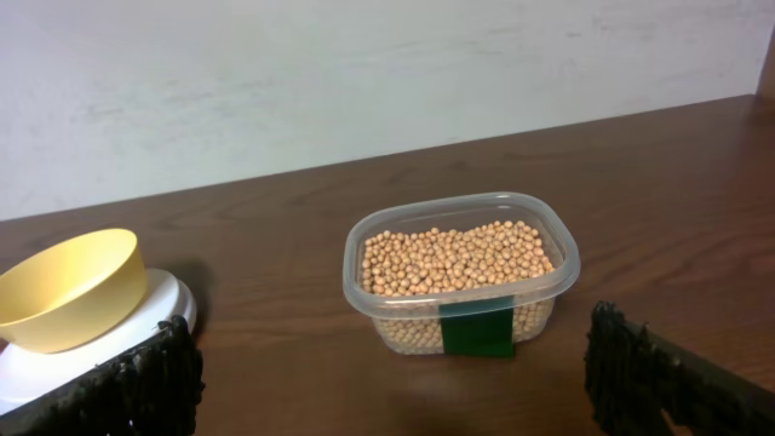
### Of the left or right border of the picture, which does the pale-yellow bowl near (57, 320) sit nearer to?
left

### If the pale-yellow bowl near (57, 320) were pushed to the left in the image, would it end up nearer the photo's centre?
no

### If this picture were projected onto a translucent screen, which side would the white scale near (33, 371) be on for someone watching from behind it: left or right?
right

